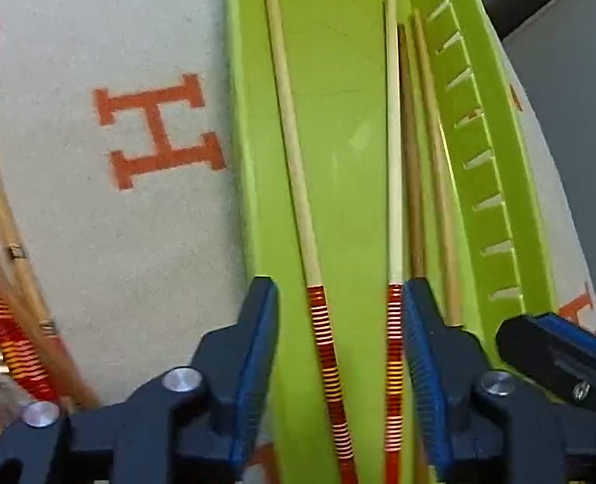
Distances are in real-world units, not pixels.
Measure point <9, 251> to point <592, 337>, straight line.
21.8 cm
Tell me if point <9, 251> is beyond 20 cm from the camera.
nope
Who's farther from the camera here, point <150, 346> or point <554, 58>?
point <554, 58>
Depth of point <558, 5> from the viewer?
49.7 cm
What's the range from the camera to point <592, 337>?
14.7 cm
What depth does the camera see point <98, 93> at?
17.9 cm
